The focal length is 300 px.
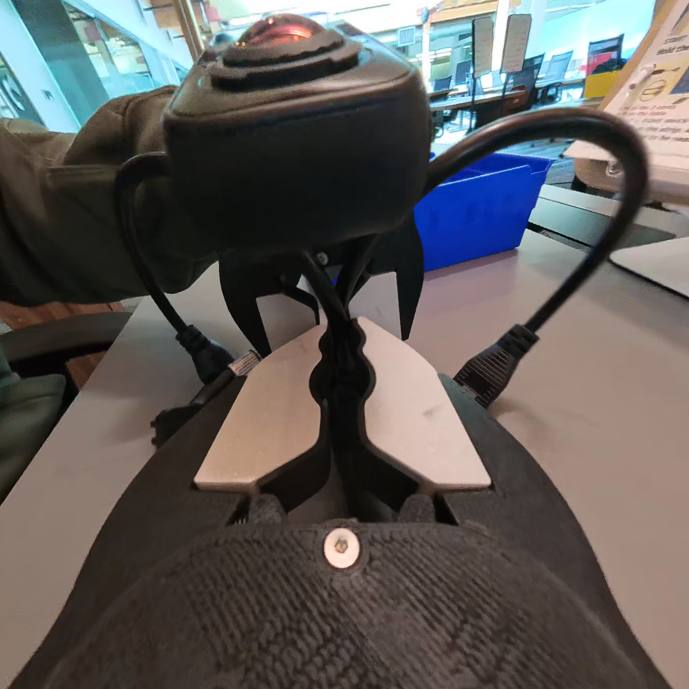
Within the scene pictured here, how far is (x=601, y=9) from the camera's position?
12.775 feet

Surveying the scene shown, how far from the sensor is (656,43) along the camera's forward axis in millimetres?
259

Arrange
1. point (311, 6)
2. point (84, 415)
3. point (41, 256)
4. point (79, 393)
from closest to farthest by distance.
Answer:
point (41, 256) → point (84, 415) → point (79, 393) → point (311, 6)

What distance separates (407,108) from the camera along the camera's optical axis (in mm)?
44

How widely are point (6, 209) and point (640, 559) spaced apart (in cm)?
41.2

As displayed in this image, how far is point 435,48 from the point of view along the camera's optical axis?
4929 millimetres

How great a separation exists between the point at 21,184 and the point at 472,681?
30.3 centimetres

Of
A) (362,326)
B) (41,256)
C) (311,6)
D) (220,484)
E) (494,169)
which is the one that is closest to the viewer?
(220,484)

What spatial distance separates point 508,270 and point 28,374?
2.064 ft

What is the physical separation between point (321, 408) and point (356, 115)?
2.57 inches

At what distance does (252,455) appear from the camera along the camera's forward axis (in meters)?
0.070

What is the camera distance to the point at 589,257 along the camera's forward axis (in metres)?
0.144

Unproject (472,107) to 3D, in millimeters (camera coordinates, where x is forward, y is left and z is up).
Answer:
(2617, -1137, 2095)

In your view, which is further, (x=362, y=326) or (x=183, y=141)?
(x=362, y=326)

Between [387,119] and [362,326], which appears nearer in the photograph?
[387,119]

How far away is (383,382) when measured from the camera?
9.1 cm

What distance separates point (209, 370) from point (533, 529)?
22.6cm

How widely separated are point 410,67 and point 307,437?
0.074 meters

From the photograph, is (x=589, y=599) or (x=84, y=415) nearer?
(x=589, y=599)

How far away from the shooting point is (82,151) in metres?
0.169

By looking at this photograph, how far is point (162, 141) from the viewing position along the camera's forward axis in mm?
163

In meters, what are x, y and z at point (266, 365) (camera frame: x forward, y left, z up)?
(0.098, 0.026, -0.007)

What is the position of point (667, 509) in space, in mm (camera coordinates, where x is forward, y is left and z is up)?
(152, -162, -83)
